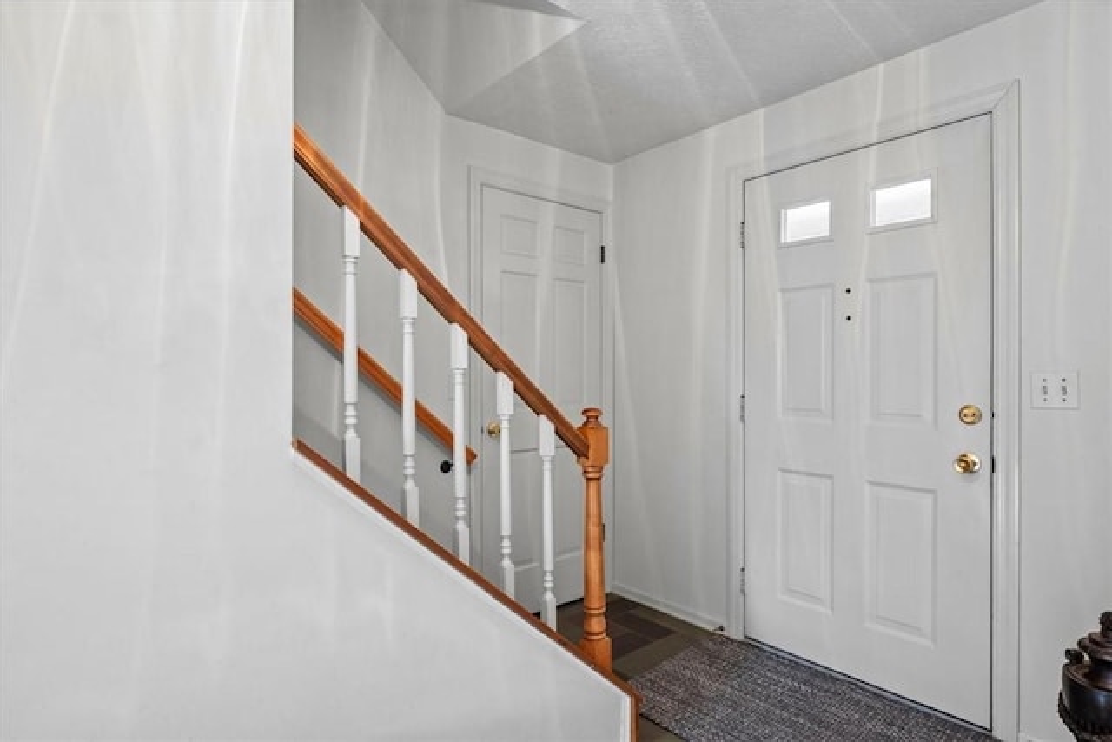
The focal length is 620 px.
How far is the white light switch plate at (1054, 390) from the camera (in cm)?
186.6
